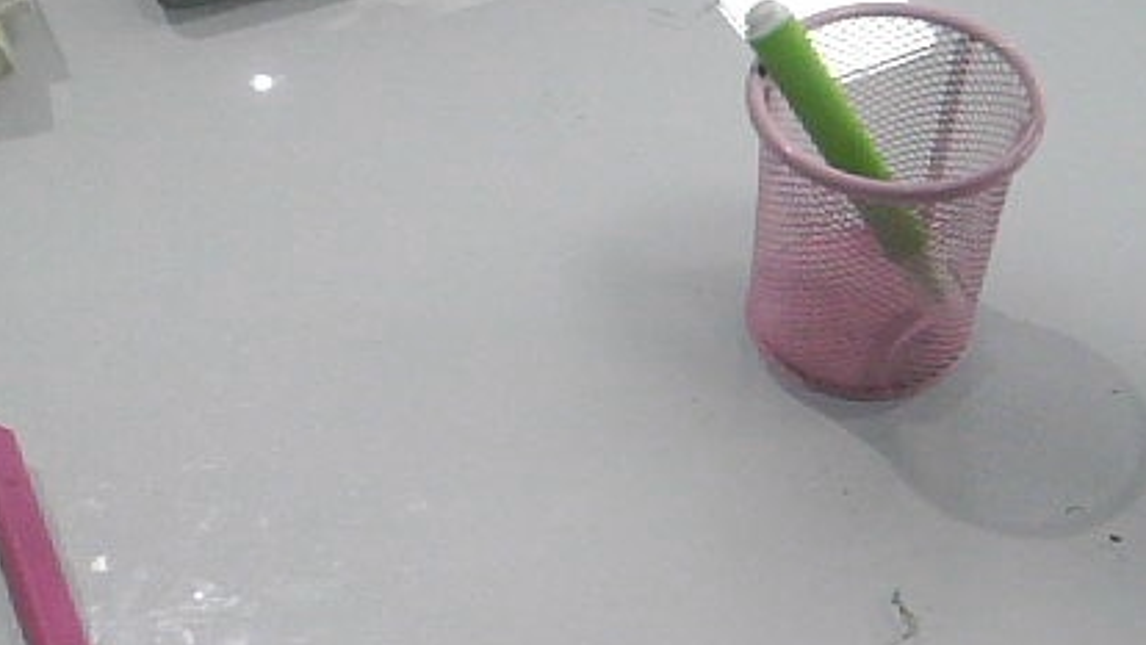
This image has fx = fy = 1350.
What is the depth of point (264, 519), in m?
0.429
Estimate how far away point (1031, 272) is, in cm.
50.1
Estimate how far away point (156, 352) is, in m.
0.467
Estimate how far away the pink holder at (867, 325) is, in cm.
42.8
